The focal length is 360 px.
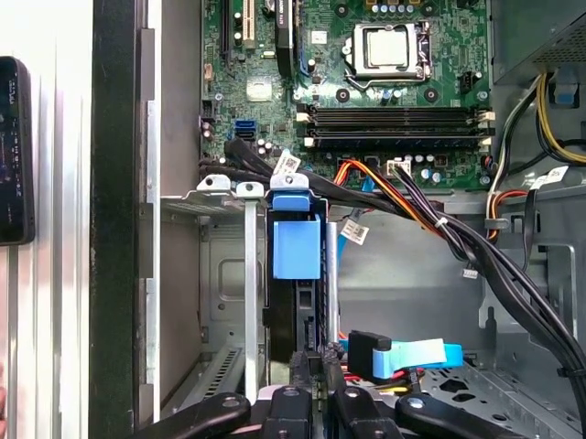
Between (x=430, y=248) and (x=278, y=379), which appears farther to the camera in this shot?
(x=430, y=248)

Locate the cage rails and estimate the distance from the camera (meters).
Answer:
(250, 273), 0.165 meters

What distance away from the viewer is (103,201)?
0.479ft

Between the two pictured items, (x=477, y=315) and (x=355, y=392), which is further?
(x=477, y=315)

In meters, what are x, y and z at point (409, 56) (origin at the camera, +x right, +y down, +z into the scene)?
(0.098, -0.141, 0.302)

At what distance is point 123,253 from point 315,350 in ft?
0.302

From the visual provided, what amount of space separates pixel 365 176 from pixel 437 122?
0.243 ft

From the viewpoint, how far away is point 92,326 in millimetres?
145

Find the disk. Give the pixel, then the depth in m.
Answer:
(297, 273), 0.162 m

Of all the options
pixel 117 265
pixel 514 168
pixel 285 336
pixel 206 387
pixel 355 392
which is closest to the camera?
pixel 355 392

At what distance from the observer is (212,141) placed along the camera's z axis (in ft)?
0.998

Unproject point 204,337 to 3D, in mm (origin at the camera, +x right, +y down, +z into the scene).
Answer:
(-76, 98, 311)

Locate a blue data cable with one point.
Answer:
(412, 356)

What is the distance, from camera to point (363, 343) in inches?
4.46

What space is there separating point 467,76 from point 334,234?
0.712ft

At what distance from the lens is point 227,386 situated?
0.224m

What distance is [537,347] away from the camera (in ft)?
0.836

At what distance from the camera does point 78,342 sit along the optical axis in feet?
1.054

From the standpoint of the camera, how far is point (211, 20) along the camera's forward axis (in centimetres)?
30.9

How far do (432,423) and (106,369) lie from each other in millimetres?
123
